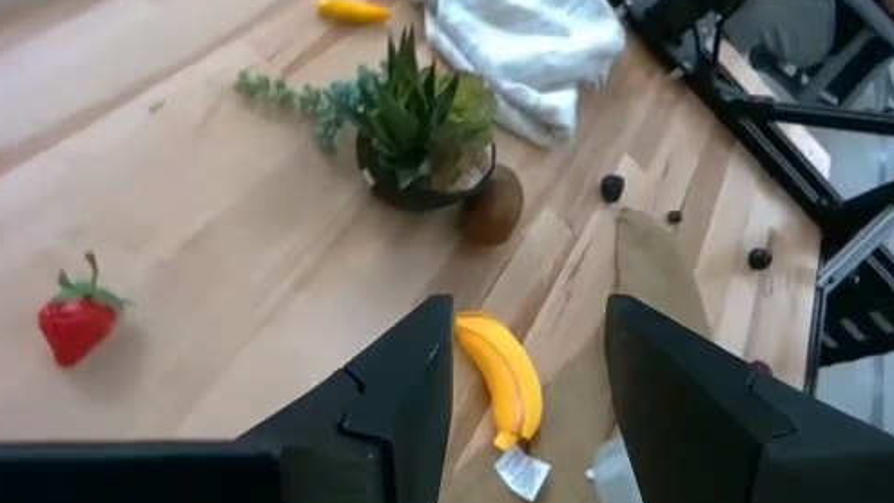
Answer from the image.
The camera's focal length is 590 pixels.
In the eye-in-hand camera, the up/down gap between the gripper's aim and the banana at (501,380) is 7.4 inches down.
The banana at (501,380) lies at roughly 16.1 inches from the camera.
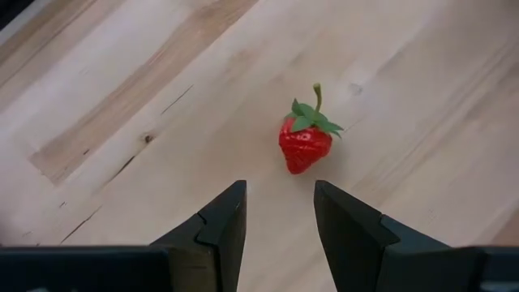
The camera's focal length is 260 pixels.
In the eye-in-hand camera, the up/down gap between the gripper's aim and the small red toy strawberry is 0.3 inches up.
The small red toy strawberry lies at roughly 5.9 inches from the camera.
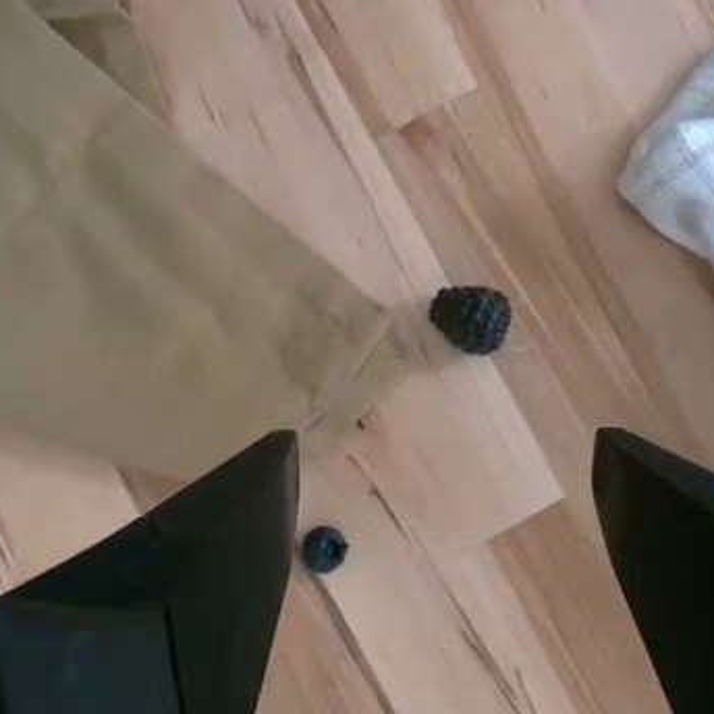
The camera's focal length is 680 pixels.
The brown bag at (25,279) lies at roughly 8.9 inches from the camera.
